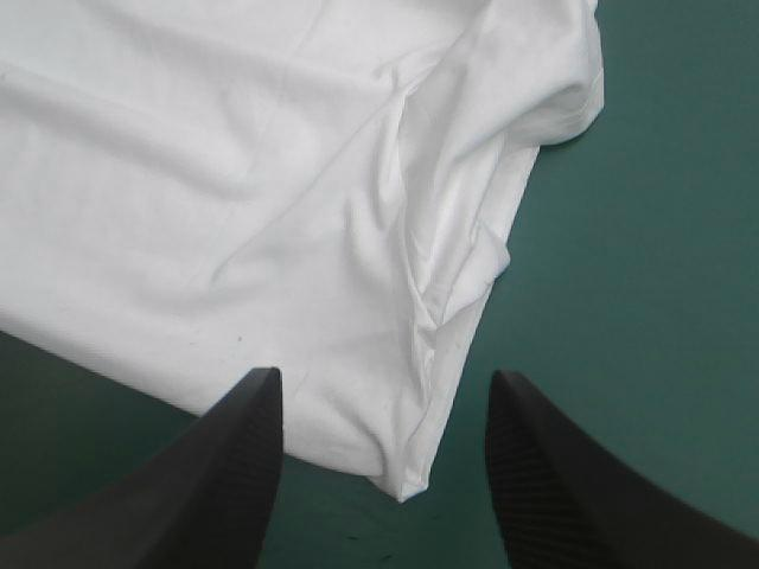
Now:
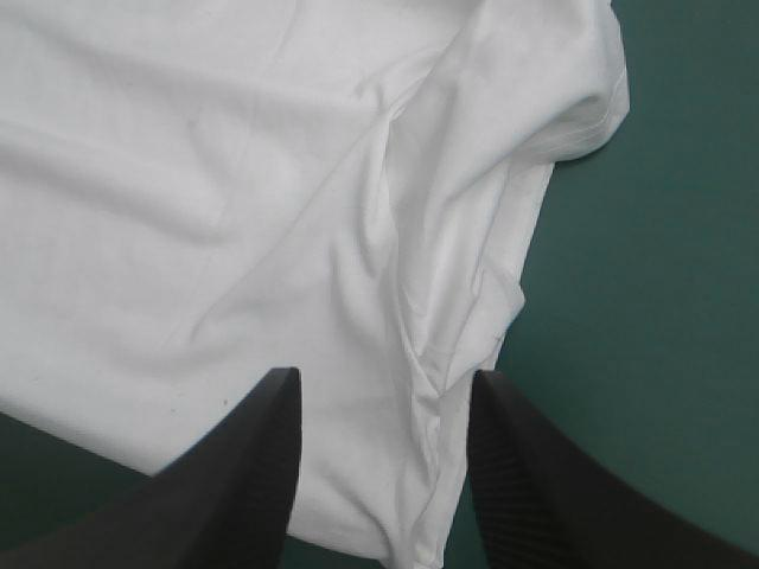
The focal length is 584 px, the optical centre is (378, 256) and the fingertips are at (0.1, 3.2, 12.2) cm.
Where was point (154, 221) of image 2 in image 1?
[183, 176]
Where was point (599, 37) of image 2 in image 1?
[584, 37]
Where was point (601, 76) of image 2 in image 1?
[585, 69]
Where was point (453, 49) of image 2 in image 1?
[462, 40]
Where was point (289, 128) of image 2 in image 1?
[314, 101]
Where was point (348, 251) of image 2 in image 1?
[361, 207]
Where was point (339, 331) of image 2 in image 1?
[349, 276]
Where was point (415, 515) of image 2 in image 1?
[409, 433]
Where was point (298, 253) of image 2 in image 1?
[315, 208]
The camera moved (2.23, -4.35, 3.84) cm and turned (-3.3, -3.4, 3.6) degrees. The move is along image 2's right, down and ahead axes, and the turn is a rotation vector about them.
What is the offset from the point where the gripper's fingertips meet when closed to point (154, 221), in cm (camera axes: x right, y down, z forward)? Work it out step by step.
Match in image 1: (183, 176)
Lens distortion: small
Corrected for the turn = (183, 176) rotated by (3.3, 3.4, -3.6) degrees = (214, 154)
Shift in y = 154 - 221 = -67 px
Pixels from centre = 154 - 256 = -102 px
Depth = (focal length * move down - pixels from centre * move ahead) / shift = (584 * (-4.35) - (-102) * 3.84) / (-67) = (-2540.4 - (-391.68)) / (-67) = -2148.72 / (-67) = 32.1 cm
Right of the camera = (x - centre x) * depth / focal length = (154 - 378) * 32.1 / 584 = -12.3 cm
Down from the camera = (y - centre y) * depth / focal length = (221 - 256) * 32.1 / 584 = -1.9 cm
From the fingertips = (right, down, depth) - fingertips = (-12.3, -1.9, 32.1) - (0.1, 3.2, 12.2) = (-12.4, -5.1, 19.9) cm
Between the fingers? no
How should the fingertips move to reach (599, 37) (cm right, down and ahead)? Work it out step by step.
Match in image 1: (584, 37)
Lens distortion: small
Corrected for the turn = (584, 37) rotated by (3.3, 3.4, -3.6) degrees = (613, -22)
Shift in y = -22 - 37 = -59 px
Pixels from centre = -22 - 256 = -278 px
Depth = (focal length * move down - pixels from centre * move ahead) / shift = (584 * (-4.35) - (-278) * 3.84) / (-59) = (-2540.4 - (-1067.52)) / (-59) = -1472.88 / (-59) = 25.0 cm
Right of the camera = (x - centre x) * depth / focal length = (599 - 378) * 25.0 / 584 = 9.5 cm
Down from the camera = (y - centre y) * depth / focal length = (37 - 256) * 25.0 / 584 = -9.4 cm
From the fingertips = (right, down, depth) - fingertips = (9.5, -9.4, 25.0) - (0.1, 3.2, 12.2) = (9.4, -12.6, 12.8) cm
Between the fingers? no
